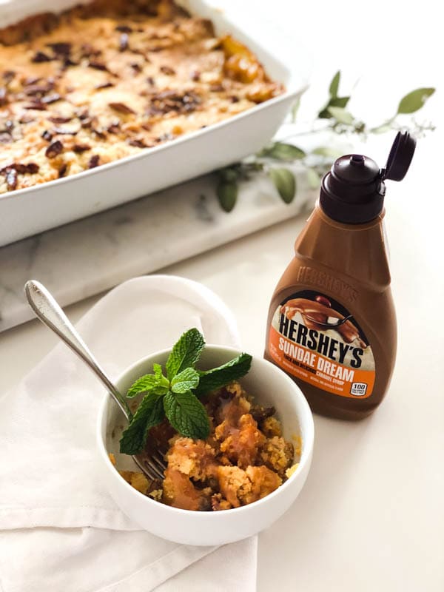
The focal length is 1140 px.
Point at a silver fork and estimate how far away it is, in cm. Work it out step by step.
Position in the image: (83, 352)
Edges: (30, 280), (162, 478)
Size in the image = √((162 - 30)² + (478 - 280)²) = 238 px
Real size ≈ 13.4 cm
Depth = focal length × real size / size in the image = 1140 × 13.4 / 238 = 64.2 cm
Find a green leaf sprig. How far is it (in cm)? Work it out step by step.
Position in the image: (320, 153)
Edges: (217, 193), (433, 88)
Size in the image = √((433 - 217)² + (193 - 88)²) = 240 px
Real size ≈ 17.7 cm
Depth = focal length × real size / size in the image = 1140 × 17.7 / 240 = 84.1 cm
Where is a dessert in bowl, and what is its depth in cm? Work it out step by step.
Position in the image: (226, 465)
Edges: (115, 499), (311, 418)
Size in the image = √((311 - 115)² + (499 - 418)²) = 212 px
Real size ≈ 11.1 cm
Depth = focal length × real size / size in the image = 1140 × 11.1 / 212 = 59.7 cm
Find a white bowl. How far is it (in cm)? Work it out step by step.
Position in the image: (220, 520)
Edges: (116, 502), (310, 411)
Size in the image = √((310 - 116)² + (502 - 411)²) = 214 px
Real size ≈ 11.0 cm
Depth = focal length × real size / size in the image = 1140 × 11.0 / 214 = 58.6 cm
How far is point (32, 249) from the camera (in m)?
0.78
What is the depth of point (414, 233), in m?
0.82
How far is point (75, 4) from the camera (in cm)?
91.6
